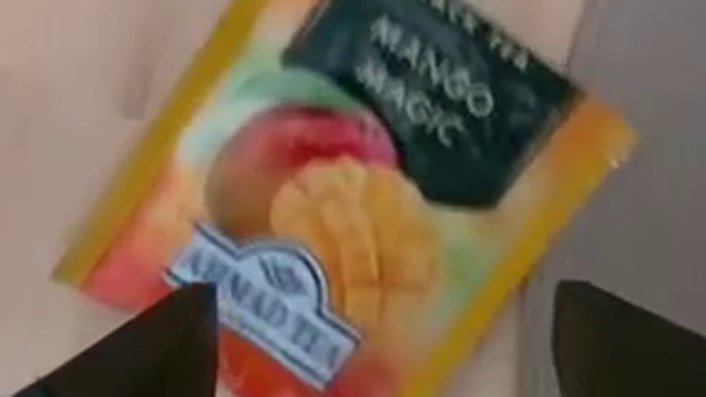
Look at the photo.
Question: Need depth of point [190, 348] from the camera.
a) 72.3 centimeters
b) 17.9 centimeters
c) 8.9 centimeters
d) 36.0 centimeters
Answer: c

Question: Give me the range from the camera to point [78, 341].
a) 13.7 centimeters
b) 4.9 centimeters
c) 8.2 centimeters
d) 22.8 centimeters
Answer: a

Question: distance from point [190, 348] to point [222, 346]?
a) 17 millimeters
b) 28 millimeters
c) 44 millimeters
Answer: c

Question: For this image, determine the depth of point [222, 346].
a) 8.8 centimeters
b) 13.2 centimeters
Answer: b

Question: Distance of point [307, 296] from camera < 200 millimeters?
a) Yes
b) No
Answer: a

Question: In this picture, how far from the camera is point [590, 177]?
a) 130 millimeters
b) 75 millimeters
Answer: a

